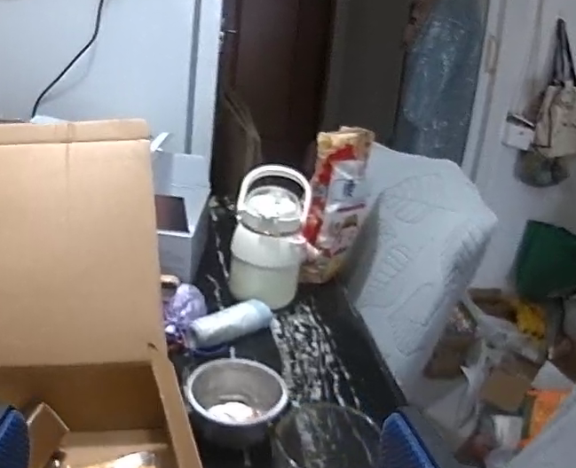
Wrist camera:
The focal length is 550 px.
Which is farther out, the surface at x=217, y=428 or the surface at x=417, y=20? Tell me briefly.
I'd go with the surface at x=417, y=20.
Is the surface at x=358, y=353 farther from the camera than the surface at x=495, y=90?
No
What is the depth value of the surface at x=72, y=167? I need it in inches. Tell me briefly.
Around 20.3 inches.
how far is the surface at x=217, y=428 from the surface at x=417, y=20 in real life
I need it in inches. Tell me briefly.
The distance is about 89.5 inches.
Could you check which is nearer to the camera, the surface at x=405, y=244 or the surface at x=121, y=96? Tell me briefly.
Pretty sure it's the surface at x=405, y=244.
